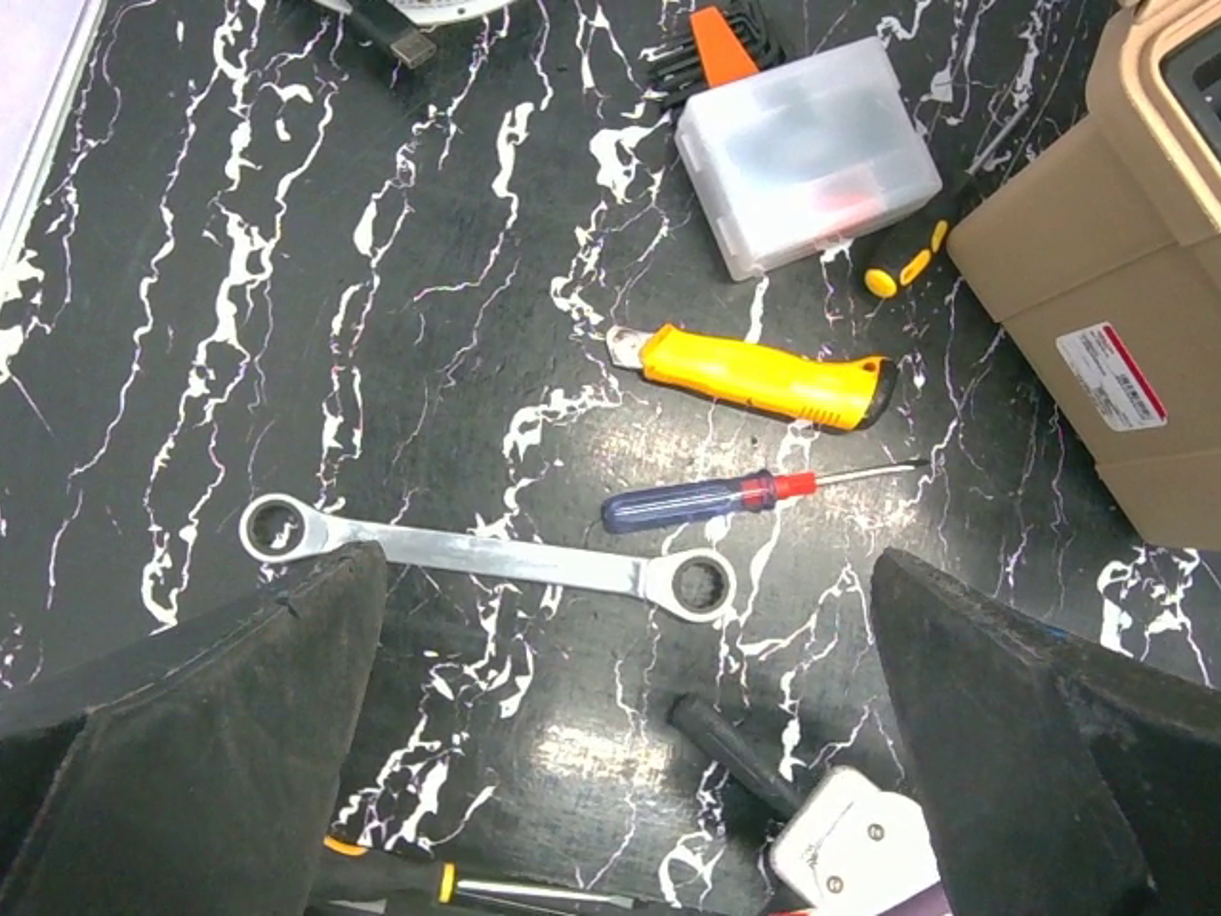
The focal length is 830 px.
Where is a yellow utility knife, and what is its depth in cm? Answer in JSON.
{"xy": [834, 395], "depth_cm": 40.2}
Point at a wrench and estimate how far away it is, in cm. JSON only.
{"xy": [290, 533], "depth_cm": 38.3}
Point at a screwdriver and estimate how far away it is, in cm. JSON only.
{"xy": [678, 504], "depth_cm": 39.5}
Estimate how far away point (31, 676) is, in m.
0.365
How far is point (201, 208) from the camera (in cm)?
39.4
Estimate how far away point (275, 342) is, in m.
0.392
